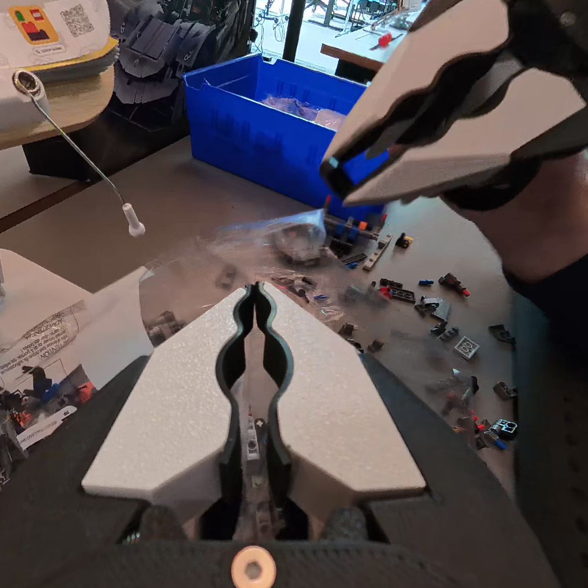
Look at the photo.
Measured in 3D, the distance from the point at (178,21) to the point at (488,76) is 44.3 cm.
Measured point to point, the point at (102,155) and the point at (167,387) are 45.4 cm apart.
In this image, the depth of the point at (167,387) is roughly 8.0 cm.
